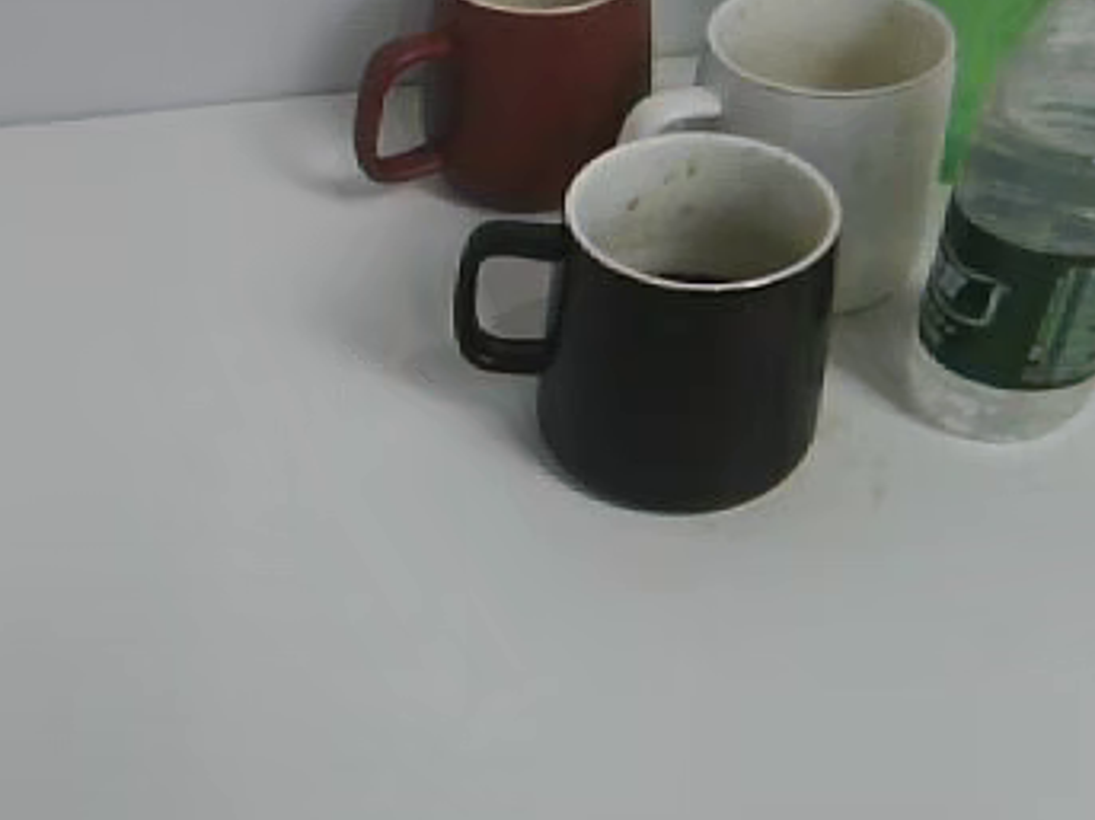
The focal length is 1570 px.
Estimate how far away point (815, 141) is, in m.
0.517
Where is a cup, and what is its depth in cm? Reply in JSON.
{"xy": [675, 358], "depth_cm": 45.5}
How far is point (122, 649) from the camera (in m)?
0.466
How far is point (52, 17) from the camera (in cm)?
65.6
